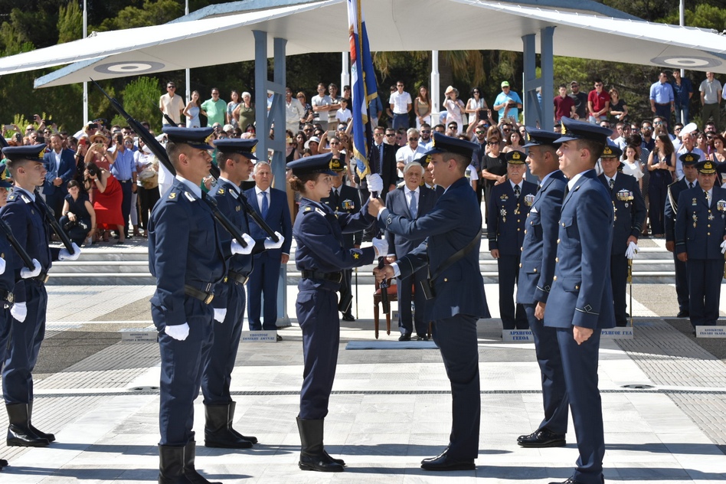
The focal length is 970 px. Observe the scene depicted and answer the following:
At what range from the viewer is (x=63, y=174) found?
1873 cm

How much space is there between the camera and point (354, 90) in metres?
7.69

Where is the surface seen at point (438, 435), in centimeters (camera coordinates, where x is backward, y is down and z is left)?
(-724, 144, -56)

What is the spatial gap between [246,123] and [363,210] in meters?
16.1

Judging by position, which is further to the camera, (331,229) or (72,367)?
(72,367)

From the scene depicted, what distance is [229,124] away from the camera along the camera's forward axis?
2295 cm

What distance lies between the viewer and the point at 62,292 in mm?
16234

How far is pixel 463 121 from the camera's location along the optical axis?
23.1 metres

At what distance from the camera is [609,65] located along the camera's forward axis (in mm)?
33938

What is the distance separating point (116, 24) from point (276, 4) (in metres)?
34.3

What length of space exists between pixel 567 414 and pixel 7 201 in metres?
4.39

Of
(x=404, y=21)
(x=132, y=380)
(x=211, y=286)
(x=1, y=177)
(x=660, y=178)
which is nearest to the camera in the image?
(x=211, y=286)

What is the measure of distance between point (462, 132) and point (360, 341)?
11.4m

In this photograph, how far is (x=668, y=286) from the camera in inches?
619

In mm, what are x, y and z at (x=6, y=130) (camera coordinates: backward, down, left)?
(-24938, -2862, 9157)

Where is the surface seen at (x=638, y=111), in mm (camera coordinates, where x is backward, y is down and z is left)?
(-34938, -4699, -9907)

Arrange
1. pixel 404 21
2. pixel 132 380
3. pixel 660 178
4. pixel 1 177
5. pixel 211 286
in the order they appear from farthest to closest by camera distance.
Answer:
pixel 660 178
pixel 404 21
pixel 132 380
pixel 1 177
pixel 211 286

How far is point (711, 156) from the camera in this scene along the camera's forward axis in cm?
1808

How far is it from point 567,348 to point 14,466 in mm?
3790

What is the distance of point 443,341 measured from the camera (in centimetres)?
654

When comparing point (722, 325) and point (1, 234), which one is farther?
point (722, 325)

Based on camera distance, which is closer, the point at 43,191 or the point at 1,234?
the point at 1,234

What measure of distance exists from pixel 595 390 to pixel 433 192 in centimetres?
584
